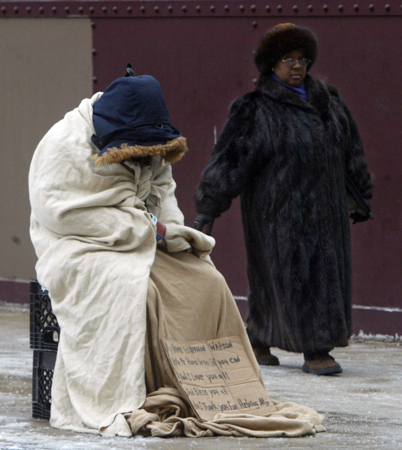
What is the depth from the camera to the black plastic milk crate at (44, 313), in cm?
881.2
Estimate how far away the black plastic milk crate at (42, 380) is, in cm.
869.5
